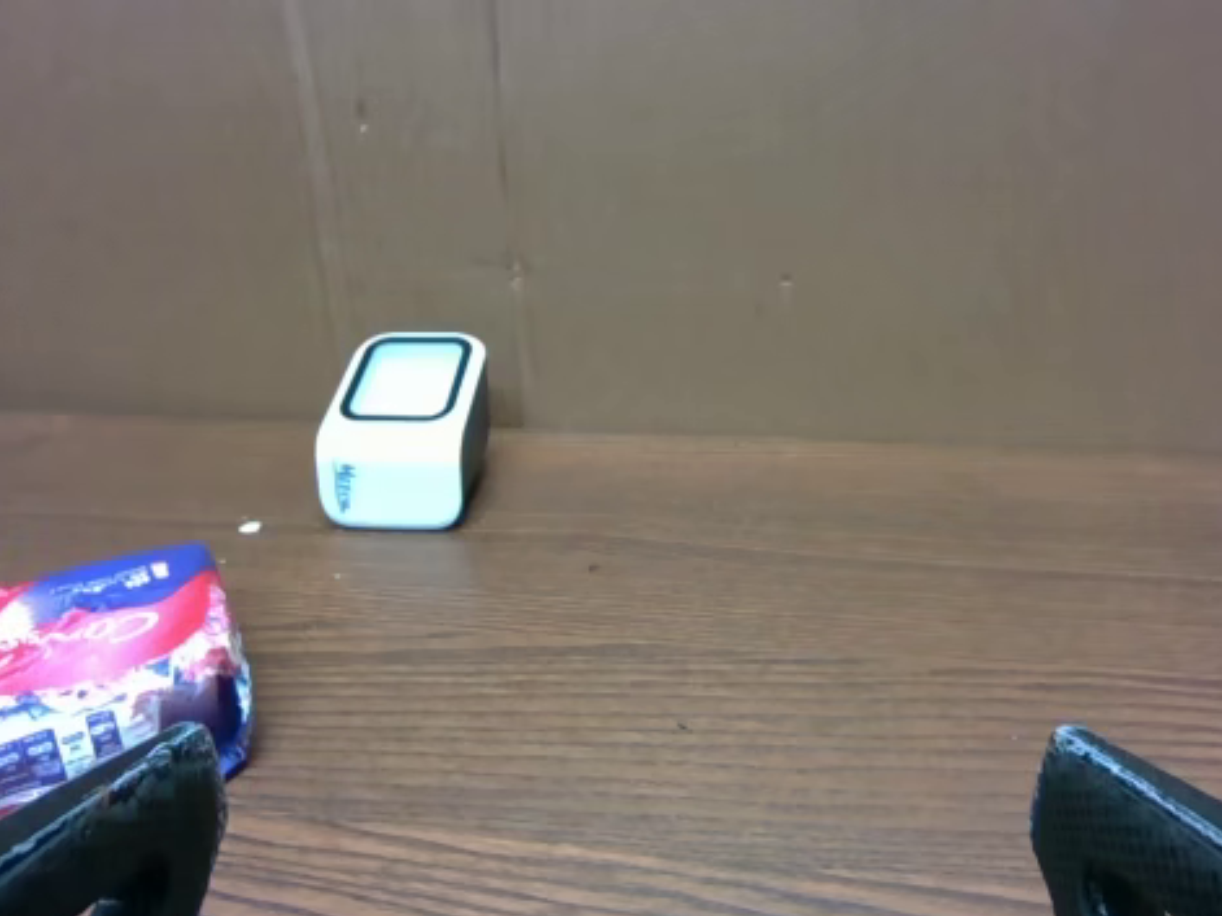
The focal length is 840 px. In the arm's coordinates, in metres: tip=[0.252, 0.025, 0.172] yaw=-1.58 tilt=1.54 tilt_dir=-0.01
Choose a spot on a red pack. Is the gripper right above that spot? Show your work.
Red pack: at (22, 675)
Spot straight below the gripper: below the picture
Gap right in the picture ≈ -0.224 m
Gap up in the picture ≈ 0.169 m
Picture right, in the arm's axes = (cos(yaw), sin(yaw)) = (cos(-1.58), sin(-1.58)) = (-0.009, -1.000)
Picture up, in the arm's axes = (-sin(yaw), cos(yaw)) = (1.000, -0.009)
Move = gap right × picture right + gap up × picture up = -0.224 × (-0.009, -1.000) + 0.169 × (1.000, -0.009) = (0.171, 0.222) m
New position = tip + move = (0.252, 0.025) + (0.171, 0.222) = (0.423, 0.247) m
Length of the move = √(0.171² + 0.222²) = 0.280 m
Lined up (within 0.02 m)? 0.280 ≥ 0.02, so no
